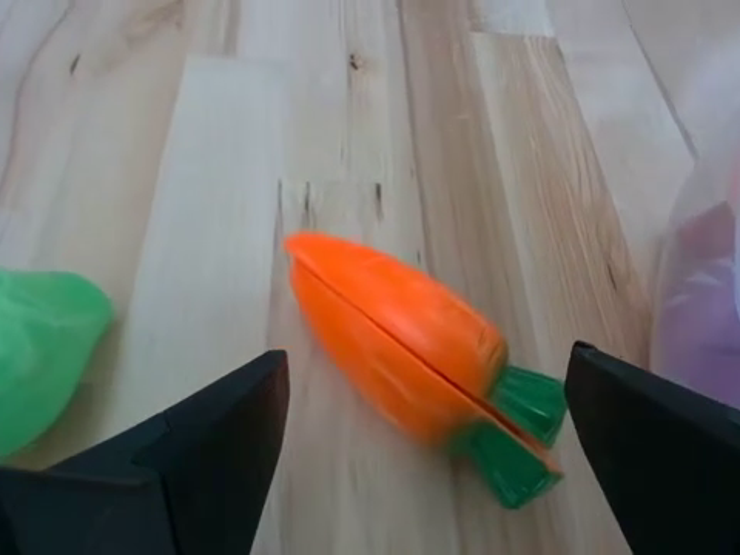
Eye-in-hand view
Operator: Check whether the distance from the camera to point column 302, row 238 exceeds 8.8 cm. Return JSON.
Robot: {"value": true}
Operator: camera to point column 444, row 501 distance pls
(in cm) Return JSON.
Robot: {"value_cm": 13.6}
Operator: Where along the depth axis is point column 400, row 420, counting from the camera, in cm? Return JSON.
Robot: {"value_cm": 12.6}
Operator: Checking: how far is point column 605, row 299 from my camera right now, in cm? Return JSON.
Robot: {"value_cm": 17.3}
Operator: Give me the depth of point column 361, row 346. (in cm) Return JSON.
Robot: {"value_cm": 12.7}
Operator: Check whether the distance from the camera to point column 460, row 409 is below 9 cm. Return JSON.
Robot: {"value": false}
